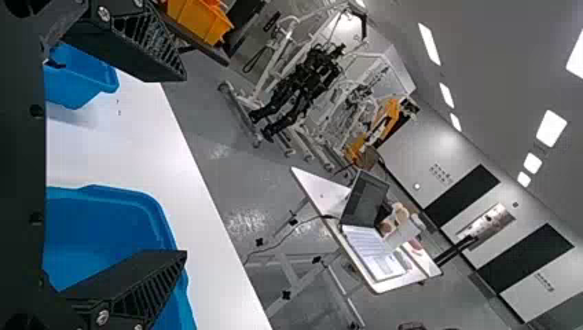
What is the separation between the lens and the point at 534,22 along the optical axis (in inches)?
111.07

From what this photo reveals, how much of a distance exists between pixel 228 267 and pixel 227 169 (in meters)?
2.032

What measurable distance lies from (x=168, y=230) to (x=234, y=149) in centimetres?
253.6

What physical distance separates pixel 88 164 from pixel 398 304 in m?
3.242

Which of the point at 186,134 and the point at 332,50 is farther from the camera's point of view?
the point at 332,50

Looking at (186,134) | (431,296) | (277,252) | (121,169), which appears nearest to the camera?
(121,169)

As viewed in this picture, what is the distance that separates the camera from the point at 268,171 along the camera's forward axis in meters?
3.053

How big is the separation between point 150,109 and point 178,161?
157 millimetres

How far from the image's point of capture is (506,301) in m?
7.776

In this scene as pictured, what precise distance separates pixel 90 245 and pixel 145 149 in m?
0.238

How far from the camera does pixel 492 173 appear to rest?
7.789 metres

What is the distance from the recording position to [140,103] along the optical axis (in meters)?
0.630

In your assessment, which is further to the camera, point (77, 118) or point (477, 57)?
point (477, 57)

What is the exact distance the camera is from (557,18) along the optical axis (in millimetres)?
2576

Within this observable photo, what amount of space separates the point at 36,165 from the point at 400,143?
8.700 meters

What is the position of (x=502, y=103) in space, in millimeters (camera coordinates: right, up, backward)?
(3387, 984, -4860)

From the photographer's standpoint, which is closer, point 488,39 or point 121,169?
point 121,169

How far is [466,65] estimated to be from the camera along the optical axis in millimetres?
4747

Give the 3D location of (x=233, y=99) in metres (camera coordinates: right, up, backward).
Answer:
(-0.771, 0.783, -3.651)

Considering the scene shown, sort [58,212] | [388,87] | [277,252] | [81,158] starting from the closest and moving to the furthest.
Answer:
[58,212] → [81,158] → [277,252] → [388,87]

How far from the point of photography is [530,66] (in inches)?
135.87

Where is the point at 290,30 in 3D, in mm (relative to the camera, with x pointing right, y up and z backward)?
(-64, 1594, -3572)

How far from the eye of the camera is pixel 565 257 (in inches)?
287.99
